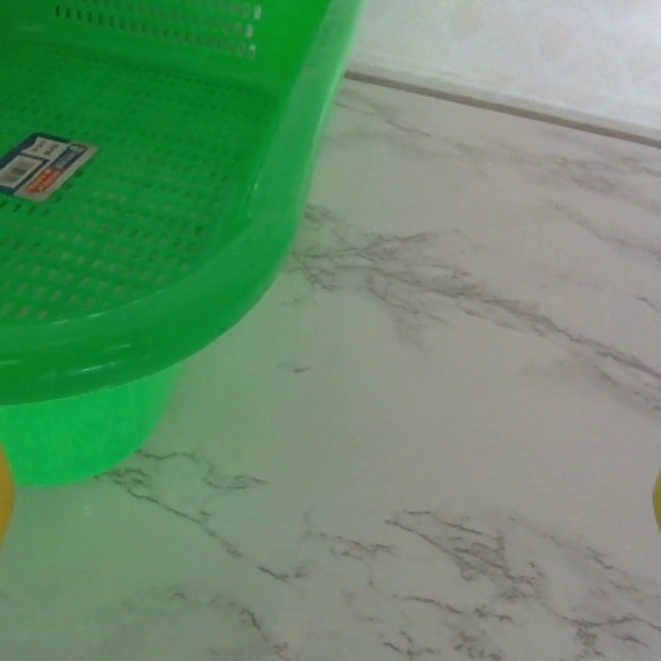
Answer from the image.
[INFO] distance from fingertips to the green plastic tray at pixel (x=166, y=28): 0.388 metres
